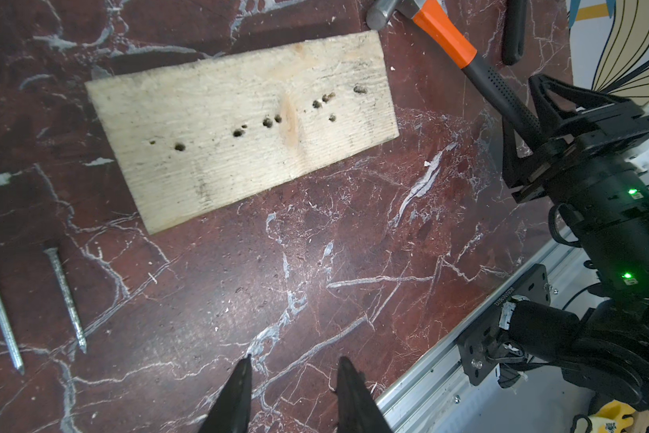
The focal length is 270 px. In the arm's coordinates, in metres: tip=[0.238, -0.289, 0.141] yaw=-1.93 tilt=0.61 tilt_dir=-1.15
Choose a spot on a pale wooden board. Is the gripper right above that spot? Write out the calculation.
Pale wooden board: pixel (187, 104)
Going straight down, the gripper lands at: (221, 278)
Offset right in the picture ≈ -0.026 m
Offset up in the picture ≈ 0.109 m
Picture right, in the arm's axes = (cos(yaw), sin(yaw)) = (cos(-1.93), sin(-1.93)) = (-0.352, -0.936)
Picture up, in the arm's axes = (-sin(yaw), cos(yaw)) = (0.936, -0.352)
Move = offset right * picture right + offset up * picture up = -0.026 * (-0.352, -0.936) + 0.109 * (0.936, -0.352) = (0.111, -0.014) m
Target = tip + move = (0.238, -0.289) + (0.111, -0.014) = (0.349, -0.303) m
Distance to move = sqrt(0.111^2 + (-0.014)^2) = 0.112 m
Lined up (within 0.02 m)? 0.112 >= 0.02, so no
